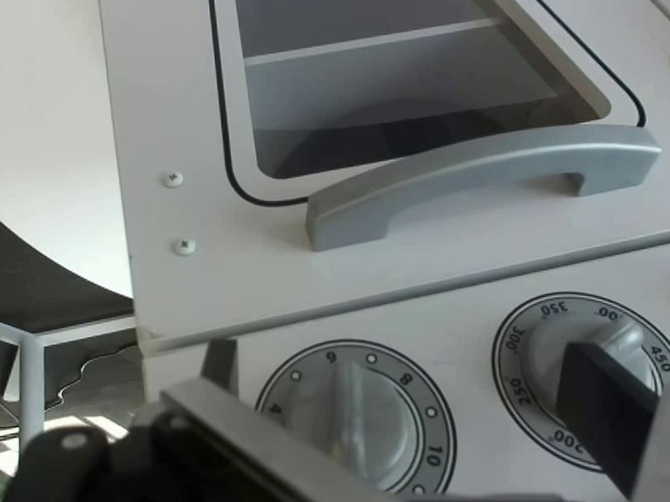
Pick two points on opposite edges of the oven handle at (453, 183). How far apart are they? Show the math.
Real span ≈ 12.4 cm
Edges: (306, 214), (656, 141)
Span in the image = sqrt((656 - 306)^2 + (214 - 141)^2) = 358 px
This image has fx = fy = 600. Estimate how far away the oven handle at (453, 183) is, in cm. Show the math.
Depth = focal length * real span / span in the image = 600 * 12.4 / 358 = 20.8 cm
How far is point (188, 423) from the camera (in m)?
0.106
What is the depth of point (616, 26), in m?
0.276
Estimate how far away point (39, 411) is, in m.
2.281
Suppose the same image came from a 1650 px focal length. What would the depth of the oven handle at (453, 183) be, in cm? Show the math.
Depth = focal length * real span / span in the image = 1650 * 12.4 / 358 = 57.2 cm
